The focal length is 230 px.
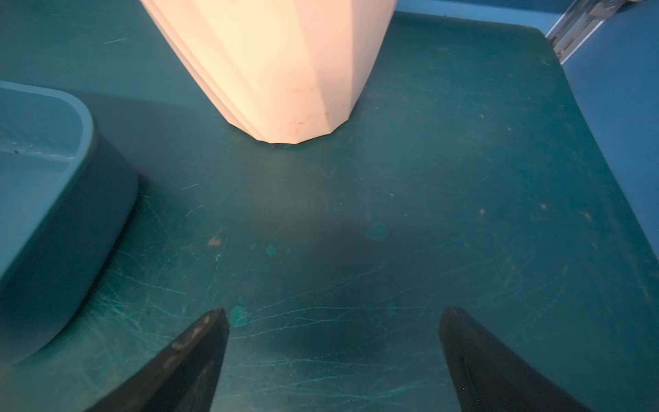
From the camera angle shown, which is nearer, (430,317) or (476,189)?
(430,317)

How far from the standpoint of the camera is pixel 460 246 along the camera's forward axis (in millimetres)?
197

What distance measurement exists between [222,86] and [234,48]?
3.6 centimetres

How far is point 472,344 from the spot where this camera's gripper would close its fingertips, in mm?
47

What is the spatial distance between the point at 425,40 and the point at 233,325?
386mm

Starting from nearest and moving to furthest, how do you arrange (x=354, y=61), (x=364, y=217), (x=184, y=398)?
(x=184, y=398) → (x=354, y=61) → (x=364, y=217)

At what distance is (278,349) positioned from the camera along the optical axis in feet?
0.52

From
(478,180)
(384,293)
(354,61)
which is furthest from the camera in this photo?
(478,180)

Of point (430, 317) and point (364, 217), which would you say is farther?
point (364, 217)

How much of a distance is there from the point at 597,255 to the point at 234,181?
326 millimetres

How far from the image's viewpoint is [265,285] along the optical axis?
0.17 meters

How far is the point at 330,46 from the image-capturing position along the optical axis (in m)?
0.14

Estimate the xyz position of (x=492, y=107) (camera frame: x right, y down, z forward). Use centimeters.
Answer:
(19.3, -10.0, 27.0)

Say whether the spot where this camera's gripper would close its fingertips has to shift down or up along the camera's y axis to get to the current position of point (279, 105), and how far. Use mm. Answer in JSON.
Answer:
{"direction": "up", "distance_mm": 116}

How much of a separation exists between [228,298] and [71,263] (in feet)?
0.31

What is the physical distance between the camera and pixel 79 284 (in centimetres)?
15.1

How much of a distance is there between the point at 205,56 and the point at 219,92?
1.15 inches

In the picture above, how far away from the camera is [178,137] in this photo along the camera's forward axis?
0.742 ft

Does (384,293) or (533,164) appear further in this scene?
(533,164)

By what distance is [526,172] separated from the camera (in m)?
0.23

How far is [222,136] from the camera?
23.0 centimetres

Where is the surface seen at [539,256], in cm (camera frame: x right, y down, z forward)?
(18.1, 4.6, 19.8)

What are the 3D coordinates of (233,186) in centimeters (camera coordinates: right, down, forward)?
(-8.5, -1.1, 20.7)

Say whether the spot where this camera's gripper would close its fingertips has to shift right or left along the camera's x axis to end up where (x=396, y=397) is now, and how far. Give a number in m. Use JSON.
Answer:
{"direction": "right", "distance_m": 0.040}

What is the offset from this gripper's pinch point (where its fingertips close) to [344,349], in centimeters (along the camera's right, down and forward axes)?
(0.6, 4.6, 6.5)

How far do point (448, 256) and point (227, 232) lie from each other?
184mm

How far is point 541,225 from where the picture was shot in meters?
0.21
